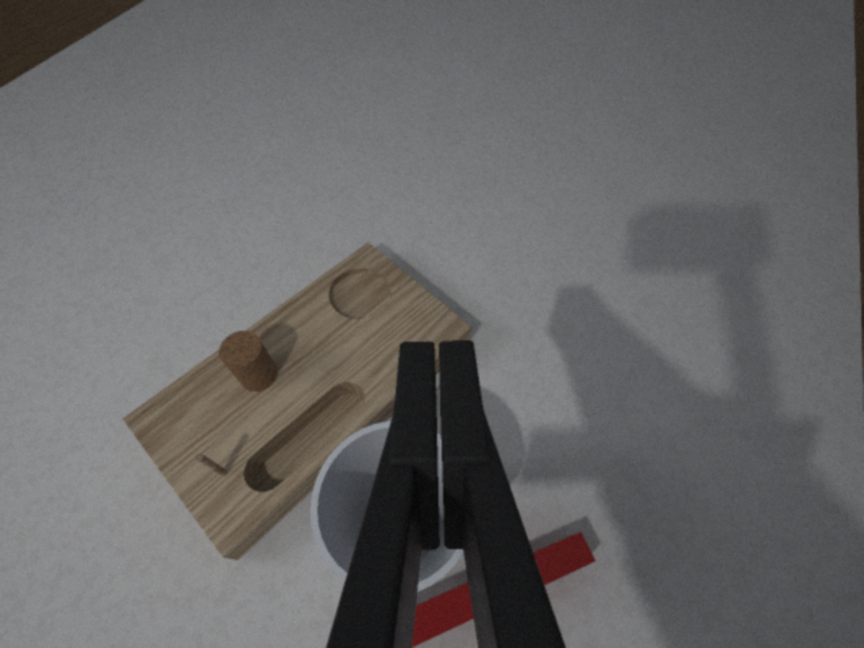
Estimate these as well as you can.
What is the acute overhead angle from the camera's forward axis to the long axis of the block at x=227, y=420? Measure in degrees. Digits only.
41
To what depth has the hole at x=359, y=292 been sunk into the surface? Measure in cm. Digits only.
0.6
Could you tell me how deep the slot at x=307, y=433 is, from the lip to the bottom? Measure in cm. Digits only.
2.1
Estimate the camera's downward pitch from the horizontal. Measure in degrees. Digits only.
59
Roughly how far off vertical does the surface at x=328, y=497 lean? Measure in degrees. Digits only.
7
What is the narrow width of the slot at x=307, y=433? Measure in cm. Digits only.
2.5
